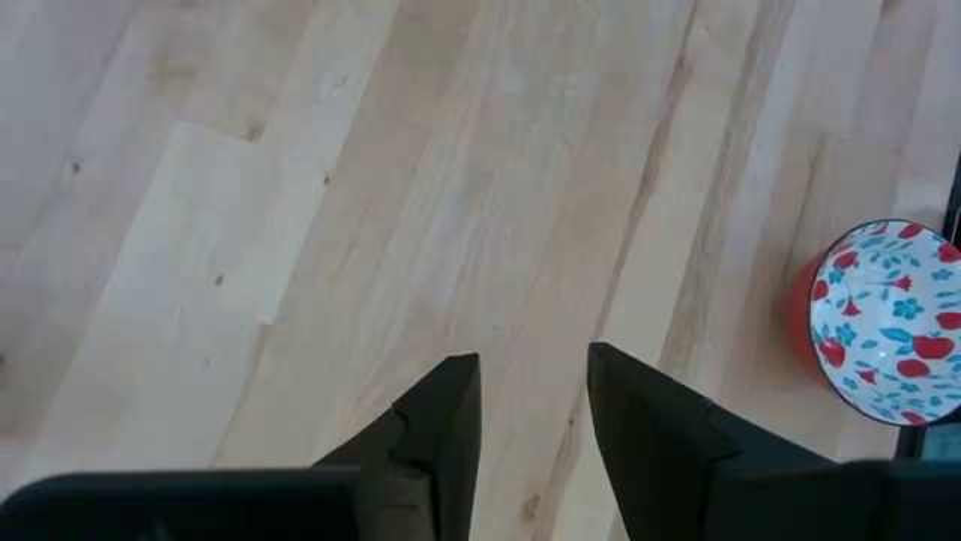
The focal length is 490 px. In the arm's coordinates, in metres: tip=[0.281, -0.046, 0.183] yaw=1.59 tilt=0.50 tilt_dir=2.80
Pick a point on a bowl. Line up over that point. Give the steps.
Bowl: pixel (882, 284)
Spot straight below the gripper: (443, 344)
Error right in the picture ~ 0.290 m
Error up in the picture ~ 0.038 m
Picture right, in the arm's axes = (cos(yaw), sin(yaw)) = (cos(1.59), sin(1.59)) = (-0.019, 1.000)
Picture up, in the arm's axes = (-sin(yaw), cos(yaw)) = (-1.000, -0.019)
Move = error right * picture right + error up * picture up = 0.290 * (-0.019, 1.000) + 0.038 * (-1.000, -0.019) = (-0.044, 0.289) m
New position = tip + move = (0.281, -0.046) + (-0.044, 0.289) = (0.237, 0.243) m
Length of the move = sqrt((-0.044)**2 + 0.289**2) = 0.292 m
Lined up before moving (within 0.02 m)? 0.292 >= 0.02, so no
